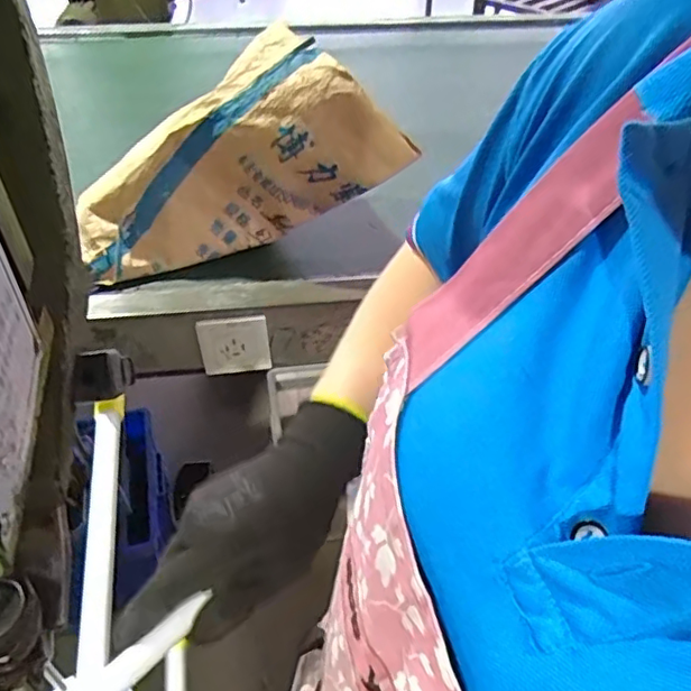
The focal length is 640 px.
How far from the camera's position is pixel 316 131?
793mm

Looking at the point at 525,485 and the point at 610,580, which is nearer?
the point at 610,580

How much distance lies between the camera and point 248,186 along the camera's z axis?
872mm

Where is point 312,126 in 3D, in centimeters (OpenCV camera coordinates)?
(-4.1, -26.9, 78.9)

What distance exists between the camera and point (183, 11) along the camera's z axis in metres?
2.569

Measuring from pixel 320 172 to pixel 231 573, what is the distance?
0.597 m

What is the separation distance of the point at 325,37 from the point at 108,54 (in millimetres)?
528

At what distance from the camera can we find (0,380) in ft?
0.543

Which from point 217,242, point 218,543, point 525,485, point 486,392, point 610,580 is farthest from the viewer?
point 217,242

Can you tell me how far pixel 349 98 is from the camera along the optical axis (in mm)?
785

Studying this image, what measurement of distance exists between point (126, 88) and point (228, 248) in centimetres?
78.4

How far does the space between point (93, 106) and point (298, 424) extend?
1.263 m

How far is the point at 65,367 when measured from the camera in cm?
24.2

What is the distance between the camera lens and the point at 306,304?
83.0 cm

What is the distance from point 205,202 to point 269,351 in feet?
0.716

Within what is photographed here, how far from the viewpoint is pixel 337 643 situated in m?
0.303

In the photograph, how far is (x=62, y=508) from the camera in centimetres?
26.5

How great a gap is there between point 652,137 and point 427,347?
106mm

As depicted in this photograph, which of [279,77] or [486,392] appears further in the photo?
[279,77]

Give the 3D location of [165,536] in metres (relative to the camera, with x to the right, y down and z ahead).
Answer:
(-0.362, 0.385, 1.293)

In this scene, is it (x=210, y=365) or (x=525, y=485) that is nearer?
(x=525, y=485)

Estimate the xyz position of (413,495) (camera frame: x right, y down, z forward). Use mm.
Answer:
(23, 51, 218)

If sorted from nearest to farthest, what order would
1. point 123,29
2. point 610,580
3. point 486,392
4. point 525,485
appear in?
point 610,580
point 525,485
point 486,392
point 123,29
